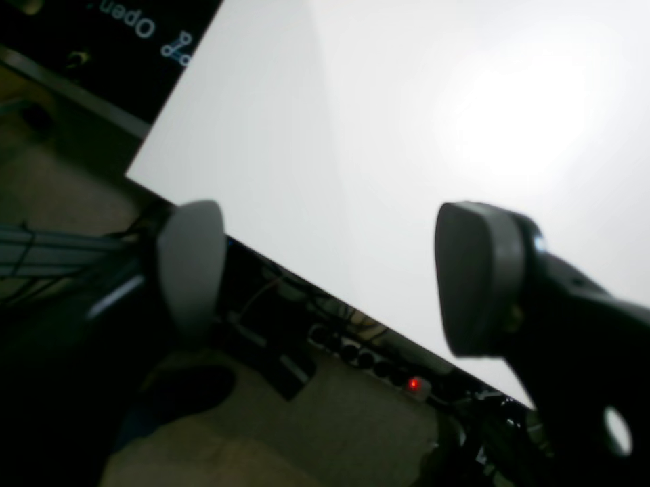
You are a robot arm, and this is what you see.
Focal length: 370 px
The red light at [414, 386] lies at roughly 83.4cm from the camera.
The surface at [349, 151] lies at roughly 22.6cm from the camera.
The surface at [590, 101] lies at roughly 20.8cm from the camera.
